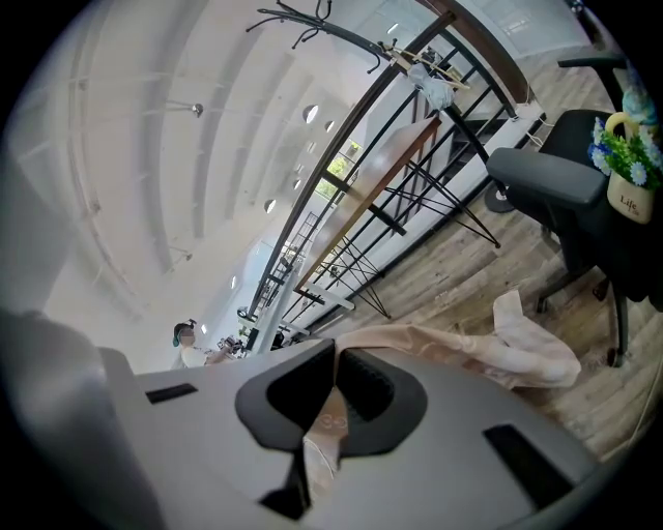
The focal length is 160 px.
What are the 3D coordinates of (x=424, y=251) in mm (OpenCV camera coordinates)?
(741, -96, 1166)

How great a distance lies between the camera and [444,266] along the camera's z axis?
93.4cm

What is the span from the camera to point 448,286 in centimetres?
85.2

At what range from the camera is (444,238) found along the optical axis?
3.365 feet

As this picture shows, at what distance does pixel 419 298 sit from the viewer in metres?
1.01

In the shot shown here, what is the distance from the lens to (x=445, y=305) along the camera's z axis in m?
0.80

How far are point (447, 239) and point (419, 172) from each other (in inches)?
25.65

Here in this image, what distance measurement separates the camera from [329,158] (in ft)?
2.27

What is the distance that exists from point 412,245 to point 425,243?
105mm

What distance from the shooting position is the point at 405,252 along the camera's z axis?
4.262 feet

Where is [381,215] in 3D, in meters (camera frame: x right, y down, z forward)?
(0.413, -0.398, 1.263)

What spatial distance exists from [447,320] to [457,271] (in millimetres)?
312

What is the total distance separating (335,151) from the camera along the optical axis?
660 mm

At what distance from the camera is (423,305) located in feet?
3.12

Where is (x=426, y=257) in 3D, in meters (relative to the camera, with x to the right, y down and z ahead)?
(0.730, -0.044, 1.119)
